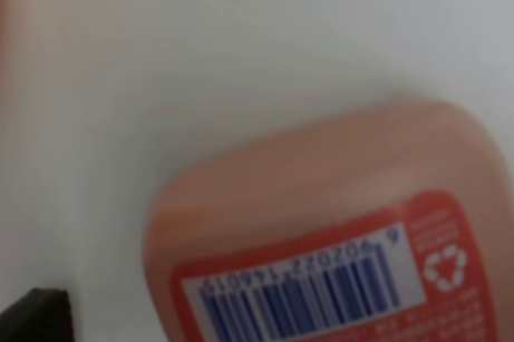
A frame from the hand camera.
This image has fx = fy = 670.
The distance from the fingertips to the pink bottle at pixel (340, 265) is 32 mm.
